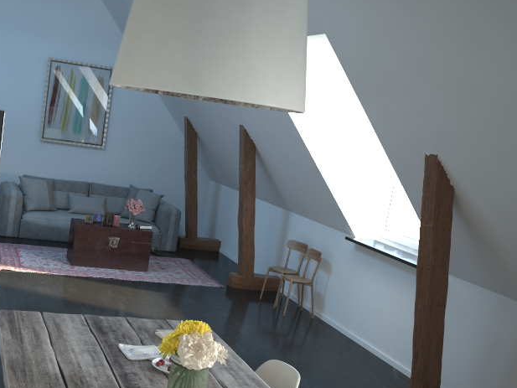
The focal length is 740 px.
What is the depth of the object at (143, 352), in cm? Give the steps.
Edges: (119, 349), (160, 351)
Real span ≈ 18.8 cm
Span in the image = sqrt((160 - 119)^2 + (351 - 349)^2) = 41 px
Depth = focal length * real span / span in the image = 740 * 18.8 / 41 = 339.3 cm
